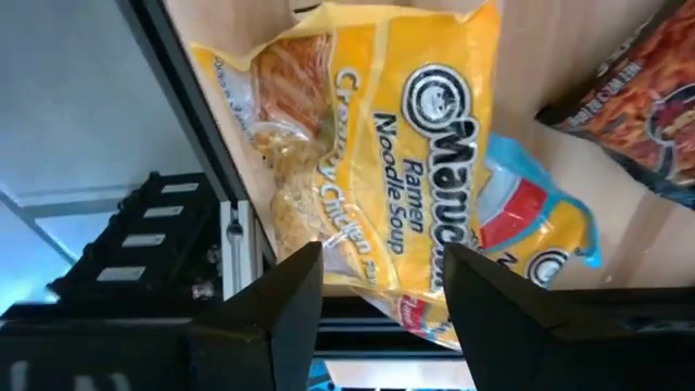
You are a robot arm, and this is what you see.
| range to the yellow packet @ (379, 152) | 4.9 inches |
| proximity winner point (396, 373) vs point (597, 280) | Point (597, 280) |
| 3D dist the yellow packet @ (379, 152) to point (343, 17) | 1.8 inches |
